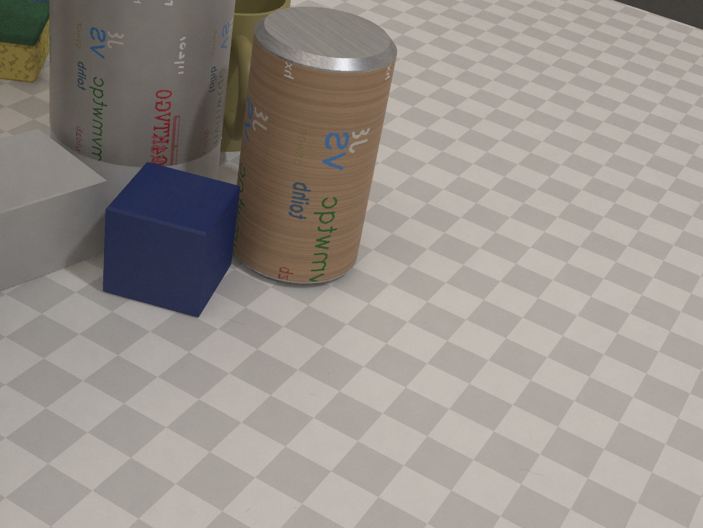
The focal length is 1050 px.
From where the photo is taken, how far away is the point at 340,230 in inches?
19.92

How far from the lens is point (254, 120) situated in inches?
18.98

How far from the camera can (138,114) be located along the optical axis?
1.628 feet

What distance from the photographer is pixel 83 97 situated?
0.496 m

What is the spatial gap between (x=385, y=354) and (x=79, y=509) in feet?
0.532

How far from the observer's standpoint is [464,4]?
89.9 centimetres

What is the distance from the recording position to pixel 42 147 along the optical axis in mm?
507

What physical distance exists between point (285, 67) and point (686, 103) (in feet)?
1.456

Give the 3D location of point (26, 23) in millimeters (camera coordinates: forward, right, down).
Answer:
(651, -202, -149)

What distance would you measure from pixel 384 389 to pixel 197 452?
0.093m

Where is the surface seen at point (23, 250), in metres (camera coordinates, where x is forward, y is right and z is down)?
(0.477, -0.149, -0.006)

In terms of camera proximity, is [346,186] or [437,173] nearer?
[346,186]

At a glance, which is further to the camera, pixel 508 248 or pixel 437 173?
pixel 437 173

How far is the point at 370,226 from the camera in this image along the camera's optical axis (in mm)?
578

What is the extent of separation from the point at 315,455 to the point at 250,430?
0.095 feet

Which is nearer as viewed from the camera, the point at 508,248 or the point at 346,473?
the point at 346,473

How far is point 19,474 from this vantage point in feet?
1.289
